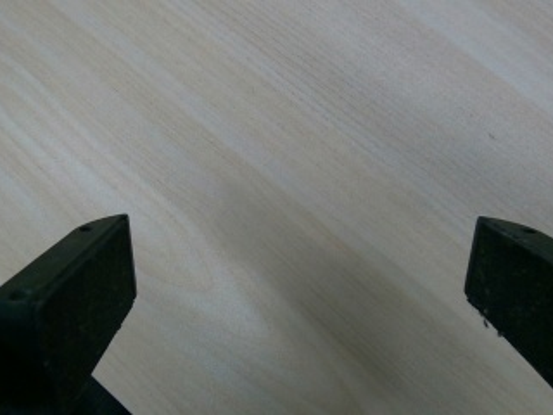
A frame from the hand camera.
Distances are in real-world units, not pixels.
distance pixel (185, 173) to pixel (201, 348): 73 mm.
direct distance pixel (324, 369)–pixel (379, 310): 32 mm.
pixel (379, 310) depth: 148 mm.
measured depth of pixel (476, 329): 144 mm.
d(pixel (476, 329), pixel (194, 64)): 153 mm.
